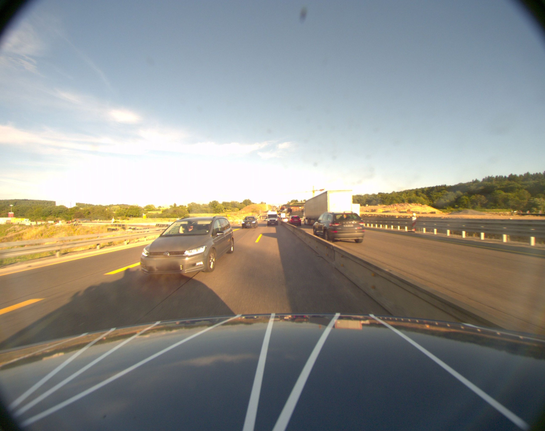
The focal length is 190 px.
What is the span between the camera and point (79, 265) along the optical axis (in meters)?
7.66

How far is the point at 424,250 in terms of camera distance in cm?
810

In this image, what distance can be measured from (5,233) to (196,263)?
114m

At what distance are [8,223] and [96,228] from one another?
59907 mm

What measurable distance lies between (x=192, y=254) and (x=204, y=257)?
1.11 ft

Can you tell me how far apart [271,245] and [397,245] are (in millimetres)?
6391

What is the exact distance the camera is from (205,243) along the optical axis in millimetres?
5418

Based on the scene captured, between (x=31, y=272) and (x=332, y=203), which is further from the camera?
(x=332, y=203)

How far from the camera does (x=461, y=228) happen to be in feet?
36.7

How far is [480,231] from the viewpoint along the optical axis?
1010 centimetres

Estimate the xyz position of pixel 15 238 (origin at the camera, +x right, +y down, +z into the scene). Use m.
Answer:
(-84.54, 6.93, 62.70)

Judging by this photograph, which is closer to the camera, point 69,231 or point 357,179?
point 357,179

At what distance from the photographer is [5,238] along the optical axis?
202 feet

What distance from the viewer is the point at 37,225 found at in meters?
72.7

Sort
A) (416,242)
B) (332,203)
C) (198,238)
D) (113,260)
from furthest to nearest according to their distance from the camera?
(332,203), (416,242), (113,260), (198,238)

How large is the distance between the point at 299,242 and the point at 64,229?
85.8 m

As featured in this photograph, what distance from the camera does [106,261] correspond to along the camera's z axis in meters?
8.37

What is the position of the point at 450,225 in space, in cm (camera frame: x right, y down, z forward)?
(1102, 46, 1189)

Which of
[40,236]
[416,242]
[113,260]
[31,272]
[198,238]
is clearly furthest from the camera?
[40,236]

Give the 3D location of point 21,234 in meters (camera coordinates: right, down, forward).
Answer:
(-84.90, 5.68, 64.56)

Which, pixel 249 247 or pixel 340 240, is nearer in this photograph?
pixel 340 240

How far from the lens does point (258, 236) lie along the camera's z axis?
52.0 feet

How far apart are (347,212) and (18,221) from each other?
12625 cm
